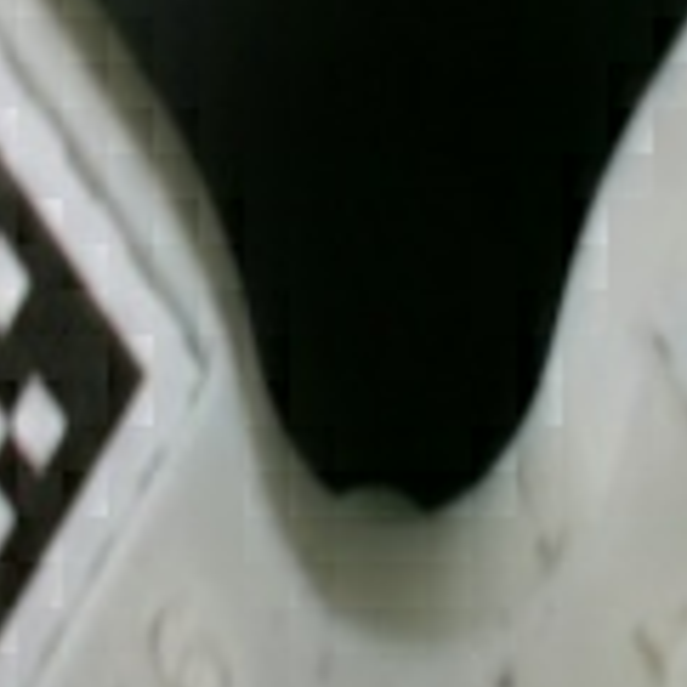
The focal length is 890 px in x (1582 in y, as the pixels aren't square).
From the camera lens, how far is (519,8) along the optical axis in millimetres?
95

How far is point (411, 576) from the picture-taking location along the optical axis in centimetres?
6.6

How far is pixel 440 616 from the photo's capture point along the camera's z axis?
0.207 ft

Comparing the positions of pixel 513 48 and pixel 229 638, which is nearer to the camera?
pixel 229 638

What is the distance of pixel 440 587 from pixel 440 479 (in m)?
0.039

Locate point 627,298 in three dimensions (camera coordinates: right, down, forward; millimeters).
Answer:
(19, -2, 59)

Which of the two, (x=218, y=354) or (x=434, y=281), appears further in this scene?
(x=434, y=281)

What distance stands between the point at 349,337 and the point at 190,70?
2.4 cm

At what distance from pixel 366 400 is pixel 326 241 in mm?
12

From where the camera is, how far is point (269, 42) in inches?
3.71

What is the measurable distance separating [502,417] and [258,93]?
1.36 inches

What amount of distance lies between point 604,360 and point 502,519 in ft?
0.036

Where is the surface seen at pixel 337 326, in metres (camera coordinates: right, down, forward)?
(-0.001, -0.001, 0.100)

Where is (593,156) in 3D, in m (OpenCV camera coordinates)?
(0.027, -0.012, 0.098)

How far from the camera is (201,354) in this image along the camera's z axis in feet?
0.186

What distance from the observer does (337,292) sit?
99 mm

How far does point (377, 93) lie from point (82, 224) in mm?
47

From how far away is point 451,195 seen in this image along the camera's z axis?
0.098 m

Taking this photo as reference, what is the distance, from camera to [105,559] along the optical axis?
5.9 cm

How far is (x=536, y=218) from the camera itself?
0.325ft

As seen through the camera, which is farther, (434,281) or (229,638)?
(434,281)
